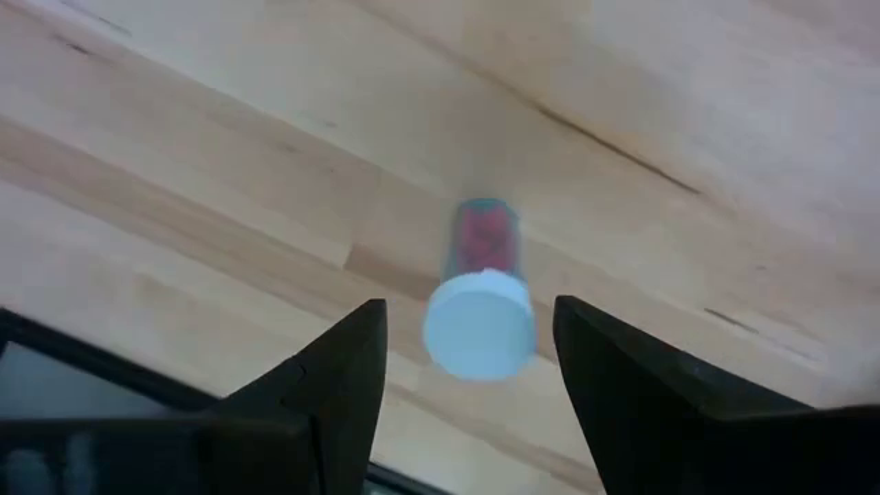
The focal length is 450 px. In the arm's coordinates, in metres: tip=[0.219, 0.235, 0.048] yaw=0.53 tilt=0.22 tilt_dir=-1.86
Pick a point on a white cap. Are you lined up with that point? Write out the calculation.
White cap: at (481, 338)
Going straight down, the gripper lands at: (481, 321)
Offset right in the picture ≈ 0.001 m
Offset up in the picture ≈ 0.004 m
Picture right, in the arm's axes = (cos(yaw), sin(yaw)) = (cos(0.53), sin(0.53)) = (0.863, 0.506)
Picture up, in the arm's axes = (-sin(yaw), cos(yaw)) = (-0.506, 0.863)
Move = offset right × picture right + offset up × picture up = 0.001 × (0.863, 0.506) + 0.004 × (-0.506, 0.863) = (-0.001, 0.004) m
Goal = tip + move = (0.219, 0.235) + (-0.001, 0.004) = (0.218, 0.239) m
Distance to move = √((-0.001)² + 0.004²) = 0.004 m
Lined up (within 0.02 m)? 0.004 < 0.02, so yes
